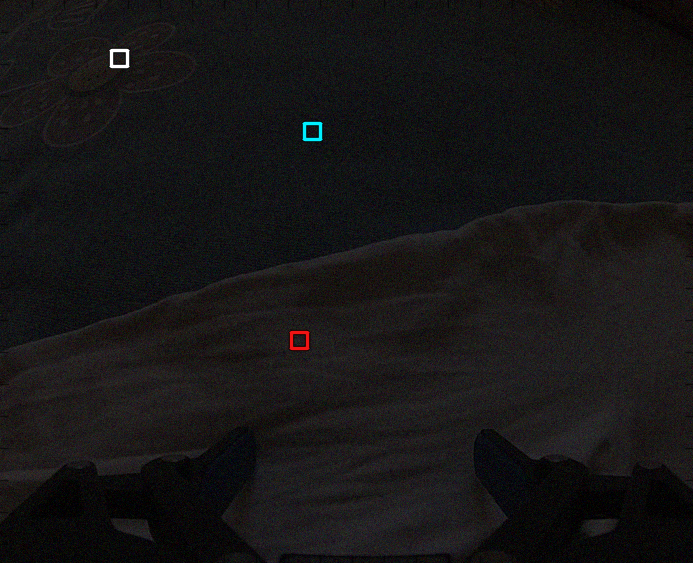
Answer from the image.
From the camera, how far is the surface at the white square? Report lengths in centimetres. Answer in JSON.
{"value_cm": 28.3}
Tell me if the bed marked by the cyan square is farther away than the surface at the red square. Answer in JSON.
{"value": true}
